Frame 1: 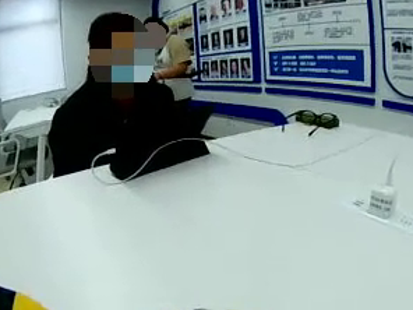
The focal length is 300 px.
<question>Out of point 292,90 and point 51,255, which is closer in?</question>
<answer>Point 51,255.</answer>
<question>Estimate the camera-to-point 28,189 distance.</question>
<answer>53.9 cm.</answer>
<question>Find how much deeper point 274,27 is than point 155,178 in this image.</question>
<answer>202.1 cm.</answer>
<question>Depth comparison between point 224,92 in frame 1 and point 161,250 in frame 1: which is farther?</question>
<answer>Point 224,92 in frame 1.</answer>
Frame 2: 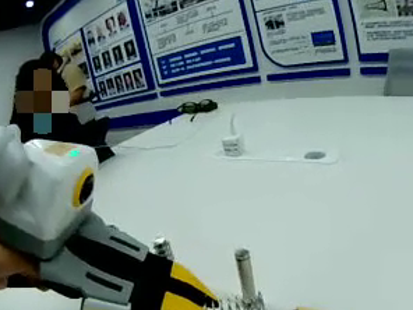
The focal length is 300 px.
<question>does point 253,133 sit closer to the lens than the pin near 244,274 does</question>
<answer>No.</answer>
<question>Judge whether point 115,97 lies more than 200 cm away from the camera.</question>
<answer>Yes.</answer>
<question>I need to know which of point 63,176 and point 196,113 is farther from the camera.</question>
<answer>Point 196,113.</answer>
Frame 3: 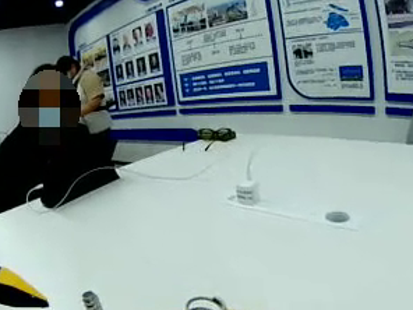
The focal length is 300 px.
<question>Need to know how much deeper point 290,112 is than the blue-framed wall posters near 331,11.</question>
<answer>48.4 cm.</answer>
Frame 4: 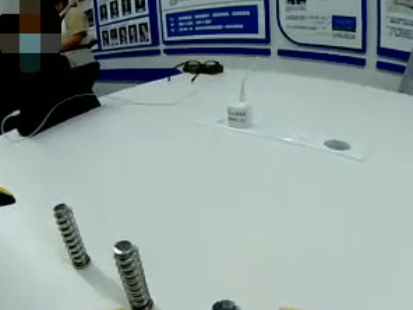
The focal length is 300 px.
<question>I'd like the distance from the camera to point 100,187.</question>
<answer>34.3 cm.</answer>
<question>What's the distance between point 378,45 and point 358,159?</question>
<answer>179.9 cm.</answer>
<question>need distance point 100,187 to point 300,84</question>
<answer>69.6 cm.</answer>
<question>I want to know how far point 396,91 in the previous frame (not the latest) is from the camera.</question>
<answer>169.2 cm.</answer>
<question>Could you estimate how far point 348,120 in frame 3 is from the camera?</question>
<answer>200.9 cm.</answer>
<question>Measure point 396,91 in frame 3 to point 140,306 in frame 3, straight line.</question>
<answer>207.1 cm.</answer>
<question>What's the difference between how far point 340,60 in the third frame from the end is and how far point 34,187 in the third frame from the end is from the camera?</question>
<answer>179.8 cm.</answer>
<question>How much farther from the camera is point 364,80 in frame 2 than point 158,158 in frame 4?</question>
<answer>148.0 cm.</answer>
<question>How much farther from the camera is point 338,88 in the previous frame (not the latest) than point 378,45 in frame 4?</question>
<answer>31.3 cm.</answer>
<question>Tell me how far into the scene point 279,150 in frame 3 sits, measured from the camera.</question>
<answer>90.7 cm.</answer>
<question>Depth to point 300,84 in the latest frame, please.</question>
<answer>84.1 cm.</answer>
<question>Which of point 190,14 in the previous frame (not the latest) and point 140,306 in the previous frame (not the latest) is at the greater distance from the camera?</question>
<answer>Point 190,14 in the previous frame (not the latest).</answer>
